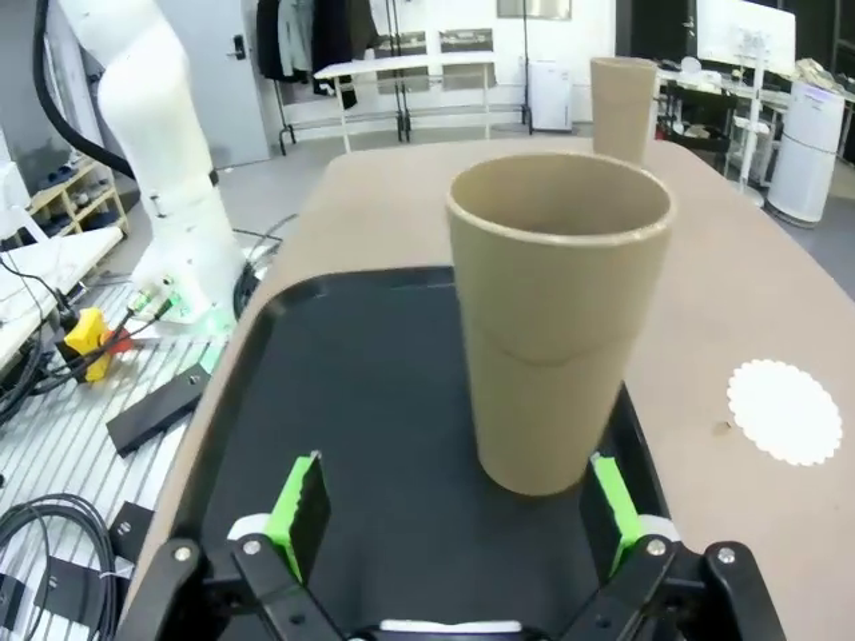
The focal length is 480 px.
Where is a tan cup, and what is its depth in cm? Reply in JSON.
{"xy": [597, 217], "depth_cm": 19.8}
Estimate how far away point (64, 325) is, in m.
0.534
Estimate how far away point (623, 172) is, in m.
0.181
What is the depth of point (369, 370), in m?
0.331
